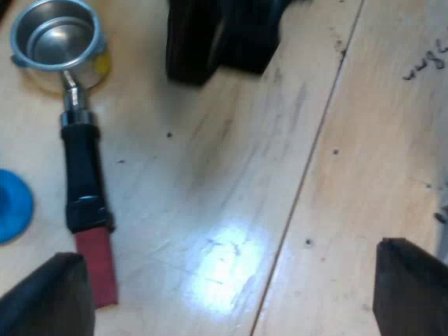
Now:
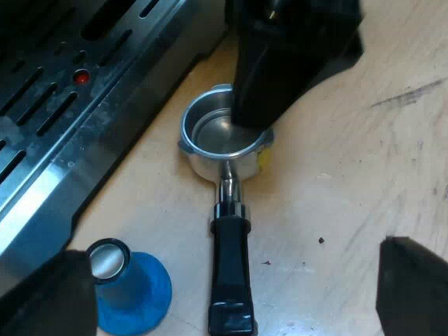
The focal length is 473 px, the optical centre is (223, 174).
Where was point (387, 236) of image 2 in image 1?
[226, 122]
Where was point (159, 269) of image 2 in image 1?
[15, 181]
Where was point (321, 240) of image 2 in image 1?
[169, 135]
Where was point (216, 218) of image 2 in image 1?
[63, 127]
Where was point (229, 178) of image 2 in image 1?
[71, 87]
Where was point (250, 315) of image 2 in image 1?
[104, 207]
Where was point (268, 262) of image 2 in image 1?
[122, 161]
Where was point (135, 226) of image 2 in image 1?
out of view
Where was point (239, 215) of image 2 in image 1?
[85, 122]
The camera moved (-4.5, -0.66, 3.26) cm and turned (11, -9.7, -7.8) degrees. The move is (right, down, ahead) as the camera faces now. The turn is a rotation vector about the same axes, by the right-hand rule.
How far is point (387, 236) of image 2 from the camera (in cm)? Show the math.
Same point in image 1: (226, 122)
Lens distortion: small
With the camera's turn undone = (226, 122) rotated by (-11, 9.7, 7.8) degrees = (308, 219)
Parallax in x = 308 - 387 = -79 px
Pixels from centre = 308 - 223 = 85 px
Depth = (focal length × move right - pixels from centre × move ahead) / parallax = (473 × (-4.5) - 85 × 3.26) / (-79) = (-2128.5 - 277.1) / (-79) = -2405.6 / (-79) = 30.5 cm
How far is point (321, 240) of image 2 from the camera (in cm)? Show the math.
Same point in image 1: (169, 135)
Lens distortion: small
With the camera's turn undone = (169, 135) rotated by (-11, 9.7, 7.8) degrees = (249, 225)
Parallax in x = 249 - 321 = -72 px
Pixels from centre = 249 - 223 = 26 px
Depth = (focal length × move right - pixels from centre × move ahead) / parallax = (473 × (-4.5) - 26 × 3.26) / (-72) = (-2128.5 - 84.76) / (-72) = -2213.26 / (-72) = 30.7 cm
